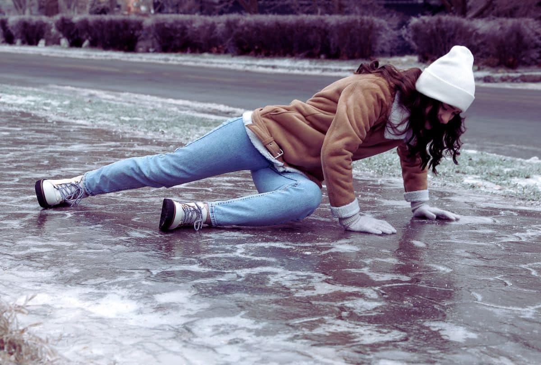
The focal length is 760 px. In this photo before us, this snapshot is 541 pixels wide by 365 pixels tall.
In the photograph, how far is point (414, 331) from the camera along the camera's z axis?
8.35ft

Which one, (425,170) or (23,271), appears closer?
(23,271)

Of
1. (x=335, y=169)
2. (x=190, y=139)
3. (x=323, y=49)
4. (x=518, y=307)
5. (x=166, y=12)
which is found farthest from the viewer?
(x=166, y=12)

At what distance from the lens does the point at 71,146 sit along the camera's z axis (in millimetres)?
6438

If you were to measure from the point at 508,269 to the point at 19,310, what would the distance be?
2.10 meters

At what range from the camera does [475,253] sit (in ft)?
12.0

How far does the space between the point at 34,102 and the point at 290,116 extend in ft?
23.0

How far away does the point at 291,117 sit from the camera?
3.85 meters

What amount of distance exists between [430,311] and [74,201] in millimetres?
2267

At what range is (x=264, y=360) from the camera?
2.28 m

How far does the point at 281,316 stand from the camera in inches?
103

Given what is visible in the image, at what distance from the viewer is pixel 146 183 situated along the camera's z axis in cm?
402

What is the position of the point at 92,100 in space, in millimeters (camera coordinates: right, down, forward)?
(-2590, -1198, 11102)

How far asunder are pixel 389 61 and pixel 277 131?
66.4 feet

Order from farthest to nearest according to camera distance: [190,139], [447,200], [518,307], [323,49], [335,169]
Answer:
[323,49], [190,139], [447,200], [335,169], [518,307]

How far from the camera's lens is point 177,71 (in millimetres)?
19625

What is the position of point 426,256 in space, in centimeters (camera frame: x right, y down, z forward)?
(73, 34, 355)

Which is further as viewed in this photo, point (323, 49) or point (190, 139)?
point (323, 49)

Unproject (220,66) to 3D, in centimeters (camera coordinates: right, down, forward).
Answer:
(-152, -351, 2303)

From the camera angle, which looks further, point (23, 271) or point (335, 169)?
point (335, 169)

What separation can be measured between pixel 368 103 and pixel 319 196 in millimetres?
554

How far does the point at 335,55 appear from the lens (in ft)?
78.1

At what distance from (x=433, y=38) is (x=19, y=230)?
19148 mm
